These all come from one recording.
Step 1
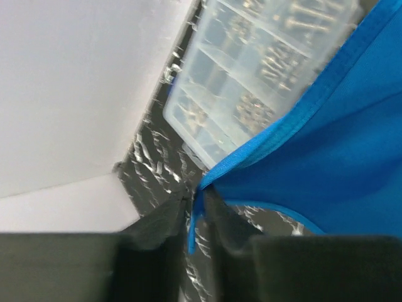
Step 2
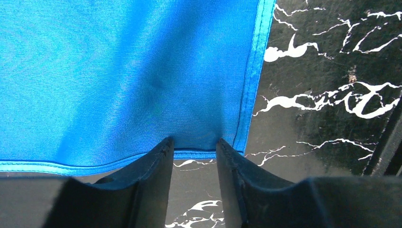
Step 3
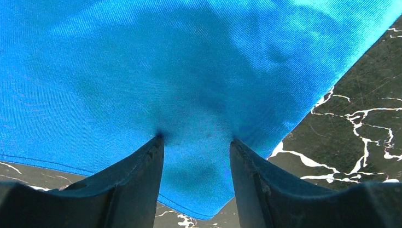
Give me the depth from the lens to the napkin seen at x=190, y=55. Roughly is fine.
approximately 11 centimetres
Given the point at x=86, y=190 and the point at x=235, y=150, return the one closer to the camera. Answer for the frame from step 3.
the point at x=86, y=190
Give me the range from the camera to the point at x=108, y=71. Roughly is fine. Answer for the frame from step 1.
approximately 39 centimetres
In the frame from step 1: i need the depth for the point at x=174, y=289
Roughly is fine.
approximately 8 centimetres
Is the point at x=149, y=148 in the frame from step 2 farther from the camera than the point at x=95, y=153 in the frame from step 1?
no
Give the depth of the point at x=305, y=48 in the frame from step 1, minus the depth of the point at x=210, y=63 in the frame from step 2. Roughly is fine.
11 centimetres
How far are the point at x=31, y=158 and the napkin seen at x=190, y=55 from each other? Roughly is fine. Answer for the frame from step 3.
approximately 13 centimetres
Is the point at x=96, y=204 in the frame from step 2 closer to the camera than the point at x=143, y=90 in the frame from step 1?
yes
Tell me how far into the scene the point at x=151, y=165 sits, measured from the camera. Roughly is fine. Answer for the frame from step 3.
approximately 11 centimetres
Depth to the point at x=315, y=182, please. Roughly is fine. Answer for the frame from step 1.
approximately 21 centimetres
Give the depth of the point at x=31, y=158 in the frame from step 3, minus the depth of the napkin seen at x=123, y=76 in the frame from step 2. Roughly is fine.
3 centimetres
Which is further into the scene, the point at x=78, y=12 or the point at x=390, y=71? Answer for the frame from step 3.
the point at x=390, y=71
